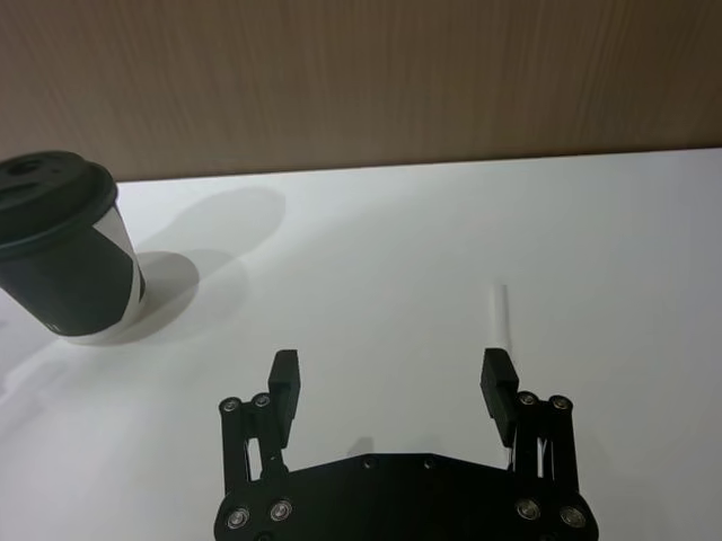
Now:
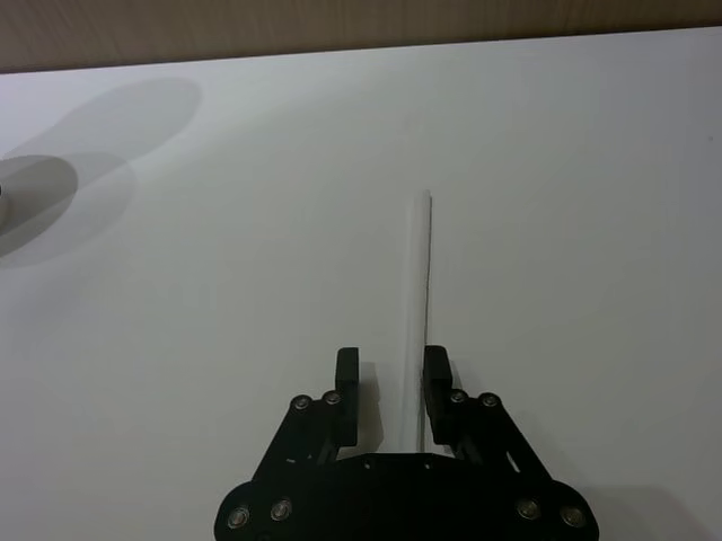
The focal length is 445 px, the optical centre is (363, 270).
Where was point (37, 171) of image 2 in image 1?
[163, 265]
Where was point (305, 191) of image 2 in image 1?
[387, 283]
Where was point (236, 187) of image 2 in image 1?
[330, 280]
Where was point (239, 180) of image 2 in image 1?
[332, 274]
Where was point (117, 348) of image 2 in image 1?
hidden
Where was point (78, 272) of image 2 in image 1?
[213, 349]
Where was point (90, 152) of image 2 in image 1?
[204, 249]
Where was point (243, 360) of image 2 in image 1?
[362, 419]
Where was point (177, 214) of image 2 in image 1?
[287, 302]
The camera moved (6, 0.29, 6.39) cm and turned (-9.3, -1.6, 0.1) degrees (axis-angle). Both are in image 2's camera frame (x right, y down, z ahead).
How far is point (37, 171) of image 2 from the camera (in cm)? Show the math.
Match in image 1: (163, 265)
Lens distortion: small
Corrected for the turn = (163, 265) rotated by (9.3, 1.6, -0.1) degrees = (175, 193)
Disparity in x = 175 − 37 = 138 px
Pixels from centre = 175 − 363 = -188 px
Depth = (focal length × move right − pixels from centre × move ahead) ÷ disparity = (445 × 6 − (-188) × 6.39) ÷ 138 = (2670 − (-1201.32)) ÷ 138 = 3871.32 ÷ 138 = 28.1 cm
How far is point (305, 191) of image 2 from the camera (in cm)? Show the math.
Match in image 1: (387, 283)
Lens distortion: small
Corrected for the turn = (387, 283) rotated by (9.3, 1.6, -0.1) degrees = (400, 210)
Disparity in x = 400 − 305 = 95 px
Pixels from centre = 400 − 363 = 37 px
Depth = (focal length × move right − pixels from centre × move ahead) ÷ disparity = (445 × 6 − 37 × 6.39) ÷ 95 = (2670 − 236.43) ÷ 95 = 2433.57 ÷ 95 = 25.6 cm
